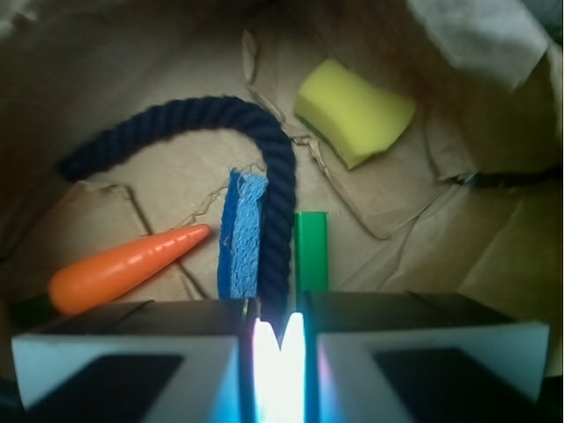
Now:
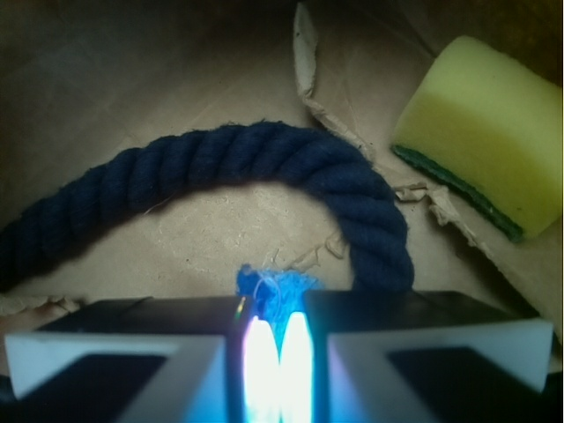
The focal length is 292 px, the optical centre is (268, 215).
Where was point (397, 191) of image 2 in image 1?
[294, 138]
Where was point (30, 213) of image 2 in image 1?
[100, 139]
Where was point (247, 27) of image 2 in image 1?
[220, 24]
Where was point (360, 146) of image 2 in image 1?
[276, 114]
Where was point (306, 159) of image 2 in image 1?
[245, 119]
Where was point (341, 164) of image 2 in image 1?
[262, 123]
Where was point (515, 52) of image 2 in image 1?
[382, 56]
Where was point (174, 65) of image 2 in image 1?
[174, 50]
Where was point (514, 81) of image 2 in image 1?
[347, 90]
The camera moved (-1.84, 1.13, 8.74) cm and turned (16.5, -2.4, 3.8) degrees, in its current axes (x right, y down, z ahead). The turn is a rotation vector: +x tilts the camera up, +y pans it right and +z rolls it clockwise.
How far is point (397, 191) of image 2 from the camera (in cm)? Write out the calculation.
Same point in image 1: (294, 138)
Lens distortion: small
Corrected for the turn = (294, 138) rotated by (-16.5, 2.4, -3.8) degrees = (303, 222)
Parallax in x = 303 - 397 = -94 px
Pixels from centre = 303 - 268 = 35 px
Depth = (focal length * move right - pixels from centre * move ahead) / parallax = (292 * (-1.84) - 35 * 8.74) / (-94) = (-537.28 - 305.9) / (-94) = -843.18 / (-94) = 9.0 cm
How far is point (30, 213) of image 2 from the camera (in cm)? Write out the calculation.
Same point in image 1: (100, 139)
Lens distortion: too large to triangulate
Depth by eye ~ 8.2 cm
